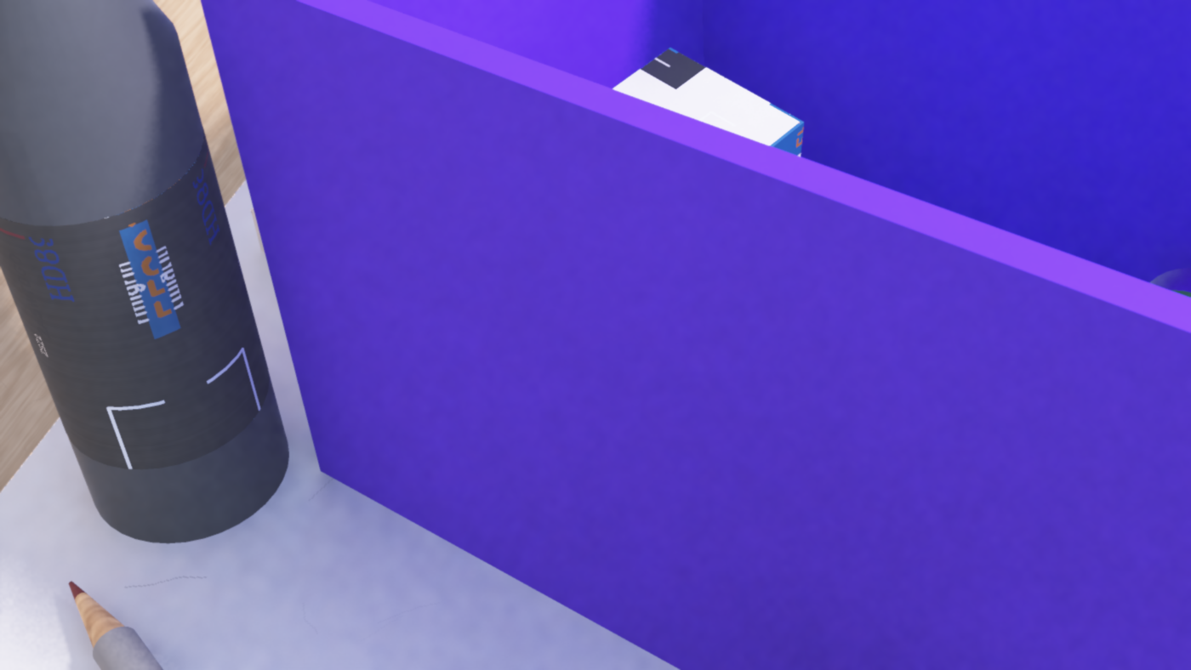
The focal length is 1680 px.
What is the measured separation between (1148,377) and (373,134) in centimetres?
23.4

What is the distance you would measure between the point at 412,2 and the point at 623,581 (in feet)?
0.680

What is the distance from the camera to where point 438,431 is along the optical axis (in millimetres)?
571

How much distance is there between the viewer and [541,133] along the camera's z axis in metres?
0.444

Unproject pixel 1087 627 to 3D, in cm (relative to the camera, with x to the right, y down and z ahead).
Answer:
(12.5, 7.4, 42.6)

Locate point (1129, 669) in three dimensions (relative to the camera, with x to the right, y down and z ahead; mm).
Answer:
(135, 85, 426)

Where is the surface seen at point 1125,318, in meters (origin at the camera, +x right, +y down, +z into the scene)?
(0.113, -0.004, 0.361)

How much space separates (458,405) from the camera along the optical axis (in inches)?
21.76

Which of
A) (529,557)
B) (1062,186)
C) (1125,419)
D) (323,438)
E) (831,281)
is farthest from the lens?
(1062,186)

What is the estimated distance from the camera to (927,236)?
15.03 inches

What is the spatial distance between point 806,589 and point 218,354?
0.221 meters

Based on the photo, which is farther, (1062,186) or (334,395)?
(1062,186)

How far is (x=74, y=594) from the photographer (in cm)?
59.4

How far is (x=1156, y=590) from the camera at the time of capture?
0.403 m

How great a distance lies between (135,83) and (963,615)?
0.287 metres

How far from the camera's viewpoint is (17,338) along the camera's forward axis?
3.474 ft

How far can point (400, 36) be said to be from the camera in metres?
0.458

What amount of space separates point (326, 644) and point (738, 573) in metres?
0.159

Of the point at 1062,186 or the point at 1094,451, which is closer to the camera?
the point at 1094,451

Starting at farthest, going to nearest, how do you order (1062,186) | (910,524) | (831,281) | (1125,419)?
1. (1062,186)
2. (910,524)
3. (831,281)
4. (1125,419)

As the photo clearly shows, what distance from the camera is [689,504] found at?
0.504 m

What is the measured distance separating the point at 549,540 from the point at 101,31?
0.713 ft

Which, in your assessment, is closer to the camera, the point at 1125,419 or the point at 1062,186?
the point at 1125,419
